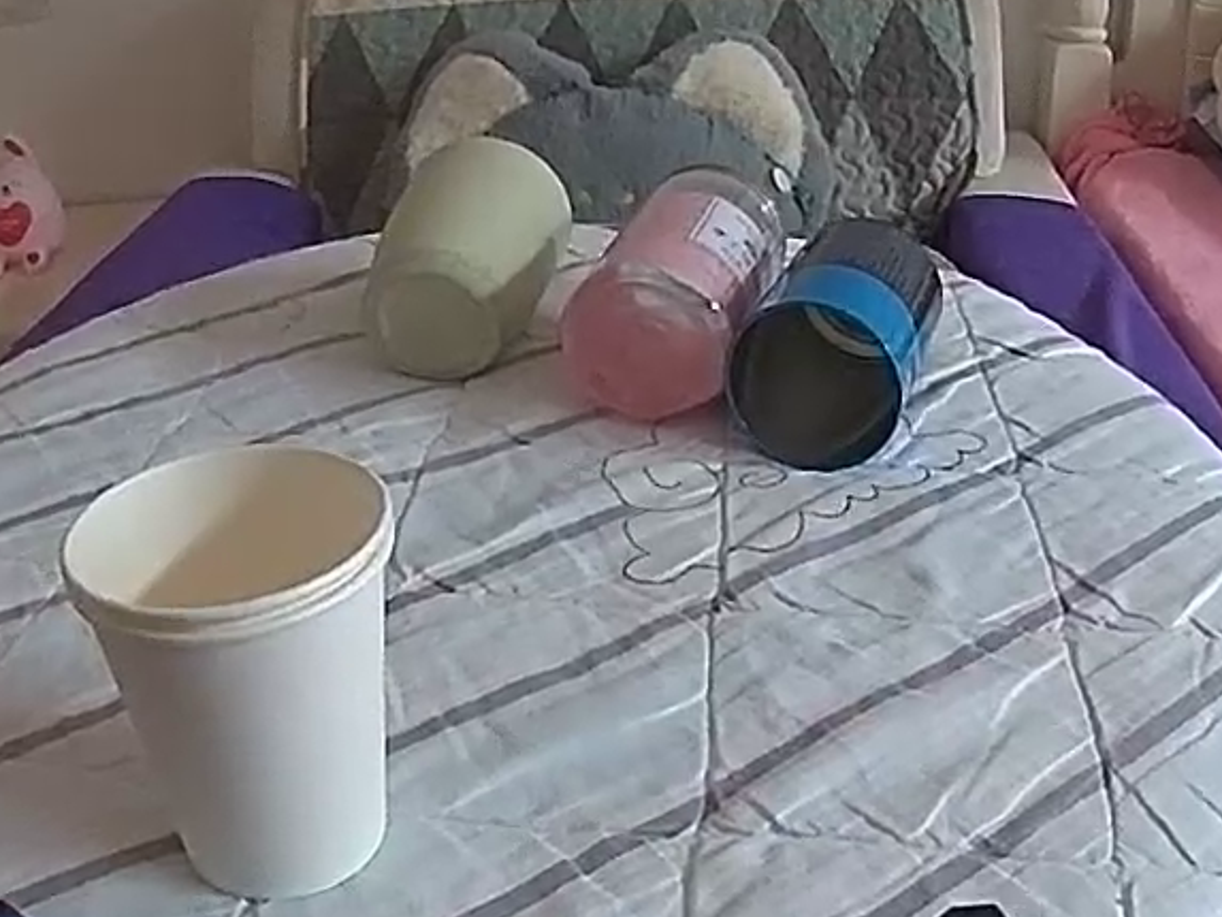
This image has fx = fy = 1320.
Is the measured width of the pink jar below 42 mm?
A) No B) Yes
A
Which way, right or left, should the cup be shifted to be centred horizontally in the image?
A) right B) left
A
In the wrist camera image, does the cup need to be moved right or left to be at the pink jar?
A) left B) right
B
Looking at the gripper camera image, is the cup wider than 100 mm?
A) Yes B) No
B
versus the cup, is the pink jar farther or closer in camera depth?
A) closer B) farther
B
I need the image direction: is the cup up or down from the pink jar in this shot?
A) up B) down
B
